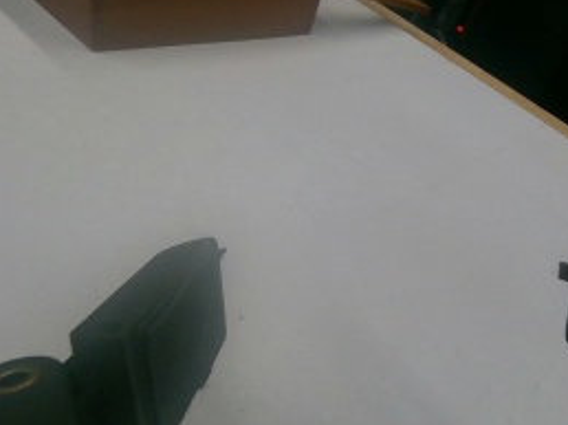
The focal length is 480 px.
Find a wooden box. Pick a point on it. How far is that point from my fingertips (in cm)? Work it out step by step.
Where the fingertips would meet: pixel (396, 280), depth ≈ 11.2 cm
Wooden box: pixel (119, 18), depth ≈ 27.8 cm
Forward = object depth - fingertip depth = 27.8 - 11.2 = 16.6 cm
Right of the fingertips ≈ -14.8 cm
Down from the fingertips ≈ -14.4 cm
Distance = √(forward² + right² + down²) = √(16.6² + (-14.8)² + (-14.4)²) = 26.5 cm
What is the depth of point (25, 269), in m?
0.168
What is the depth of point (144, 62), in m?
0.290
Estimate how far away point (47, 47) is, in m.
0.266
